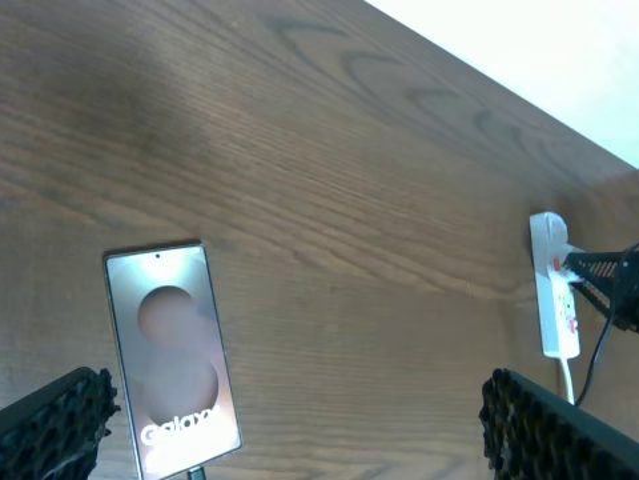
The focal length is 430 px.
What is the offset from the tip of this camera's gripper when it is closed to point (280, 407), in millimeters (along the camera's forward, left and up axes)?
(270, 28, -108)

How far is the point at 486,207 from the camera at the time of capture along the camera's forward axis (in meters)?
0.605

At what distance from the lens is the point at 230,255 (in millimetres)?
367

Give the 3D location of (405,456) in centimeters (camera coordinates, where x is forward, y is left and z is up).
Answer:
(43.4, -8.5, -21.6)

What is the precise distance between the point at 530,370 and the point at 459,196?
0.250m

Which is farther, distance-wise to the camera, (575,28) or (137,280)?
(575,28)

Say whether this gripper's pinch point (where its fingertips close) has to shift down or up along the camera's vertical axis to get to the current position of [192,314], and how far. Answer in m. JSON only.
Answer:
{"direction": "down", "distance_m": 0.024}

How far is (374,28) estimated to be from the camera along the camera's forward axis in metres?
0.544

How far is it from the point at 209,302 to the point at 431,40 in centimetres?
49.3

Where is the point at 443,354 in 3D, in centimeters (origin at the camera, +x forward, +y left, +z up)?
(49.5, -14.0, -12.9)

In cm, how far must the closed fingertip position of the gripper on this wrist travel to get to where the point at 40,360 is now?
25.4

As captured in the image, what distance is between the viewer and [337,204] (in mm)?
448

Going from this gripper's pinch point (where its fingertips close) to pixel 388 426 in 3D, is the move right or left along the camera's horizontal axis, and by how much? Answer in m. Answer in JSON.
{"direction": "right", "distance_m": 0.073}

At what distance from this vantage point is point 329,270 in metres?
0.425

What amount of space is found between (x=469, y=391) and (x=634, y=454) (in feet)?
1.592

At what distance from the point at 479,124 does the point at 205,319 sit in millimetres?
497

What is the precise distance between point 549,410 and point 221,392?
298mm

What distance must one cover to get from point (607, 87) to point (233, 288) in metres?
0.694

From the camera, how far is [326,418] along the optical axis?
1.278ft

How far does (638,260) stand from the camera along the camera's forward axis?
507 millimetres

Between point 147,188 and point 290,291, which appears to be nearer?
point 147,188

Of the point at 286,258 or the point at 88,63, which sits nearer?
the point at 88,63

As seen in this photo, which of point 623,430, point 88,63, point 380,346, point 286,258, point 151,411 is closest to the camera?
point 151,411

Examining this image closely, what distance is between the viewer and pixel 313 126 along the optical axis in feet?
1.481

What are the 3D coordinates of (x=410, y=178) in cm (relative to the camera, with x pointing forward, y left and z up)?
(52.5, -10.8, 7.4)

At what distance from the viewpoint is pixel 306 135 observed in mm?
443

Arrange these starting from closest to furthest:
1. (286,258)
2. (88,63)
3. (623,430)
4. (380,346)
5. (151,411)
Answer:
(151,411) → (88,63) → (286,258) → (380,346) → (623,430)
